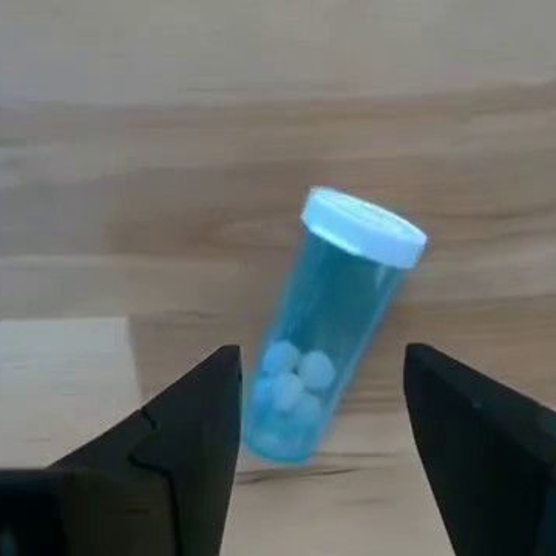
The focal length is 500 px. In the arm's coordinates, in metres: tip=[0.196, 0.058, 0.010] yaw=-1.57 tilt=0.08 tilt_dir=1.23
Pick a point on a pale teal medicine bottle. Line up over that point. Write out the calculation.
Pale teal medicine bottle: at (360, 247)
Where the gripper would land: (331, 336)
Error right in the picture ≈ 0.005 m
Error up in the picture ≈ 0.025 m
Picture right, in the arm's axes = (cos(yaw), sin(yaw)) = (cos(-1.57), sin(-1.57)) = (0.001, -1.000)
Picture up, in the arm's axes = (-sin(yaw), cos(yaw)) = (1.000, 0.001)
Move = error right * picture right + error up * picture up = 0.005 * (0.001, -1.000) + 0.025 * (1.000, 0.001) = (0.025, -0.005) m
Goal = tip + move = (0.196, 0.058) + (0.025, -0.005) = (0.221, 0.053) m
Length of the move = sqrt(0.025^2 + (-0.005)^2) = 0.025 m
Lined up already (within 0.02 m)? 0.025 >= 0.02, so no
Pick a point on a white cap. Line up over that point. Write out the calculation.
White cap: at (346, 221)
Where the gripper would land: (331, 336)
Error right in the picture ≈ 0.001 m
Error up in the picture ≈ 0.030 m
Picture right, in the arm's axes = (cos(yaw), sin(yaw)) = (cos(-1.57), sin(-1.57)) = (0.001, -1.000)
Picture up, in the arm's axes = (-sin(yaw), cos(yaw)) = (1.000, 0.001)
Move = error right * picture right + error up * picture up = 0.001 * (0.001, -1.000) + 0.030 * (1.000, 0.001) = (0.030, -0.001) m
Goal = tip + move = (0.196, 0.058) + (0.030, -0.001) = (0.226, 0.057) m
Length of the move = sqrt(0.030^2 + (-0.001)^2) = 0.030 m
Lined up already (within 0.02 m)? 0.030 >= 0.02, so no
